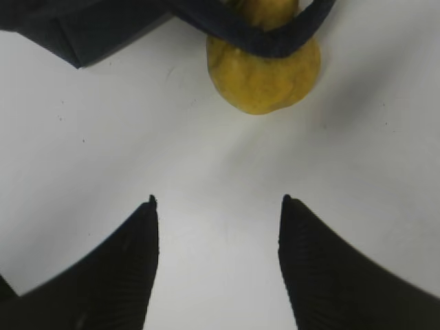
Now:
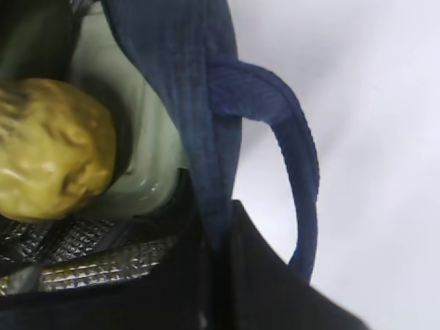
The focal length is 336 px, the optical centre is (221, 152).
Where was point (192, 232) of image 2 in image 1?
on the gripper
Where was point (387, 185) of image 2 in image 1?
out of view
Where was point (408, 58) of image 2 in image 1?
out of view
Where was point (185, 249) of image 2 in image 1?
on the gripper
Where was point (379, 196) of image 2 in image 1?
out of view
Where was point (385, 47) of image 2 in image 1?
out of view
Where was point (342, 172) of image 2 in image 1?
out of view
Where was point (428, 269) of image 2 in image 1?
out of view
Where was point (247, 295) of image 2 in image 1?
on the gripper
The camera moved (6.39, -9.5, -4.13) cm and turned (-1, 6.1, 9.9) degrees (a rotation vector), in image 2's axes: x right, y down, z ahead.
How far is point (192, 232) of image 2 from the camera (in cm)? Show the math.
In image 1: it moves with the camera, so can't triangulate
Estimated depth ≈ 9.3 cm
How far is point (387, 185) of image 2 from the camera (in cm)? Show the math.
In image 1: out of view, so can't triangulate
Estimated depth ≈ 28.7 cm
